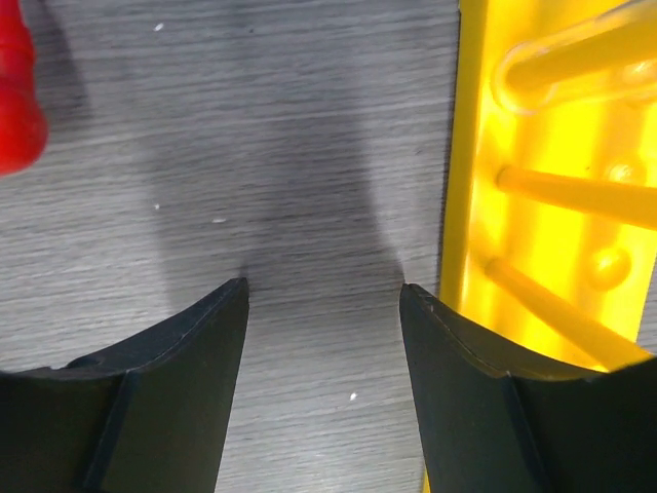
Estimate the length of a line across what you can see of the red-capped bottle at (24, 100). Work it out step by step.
Actual size ≈ 4.0 cm
Endpoints: (24, 25), (24, 167)
Size in the image = 167 − 25 = 142 px
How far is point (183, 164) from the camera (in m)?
0.138
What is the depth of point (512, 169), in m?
0.129
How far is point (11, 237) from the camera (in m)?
0.140
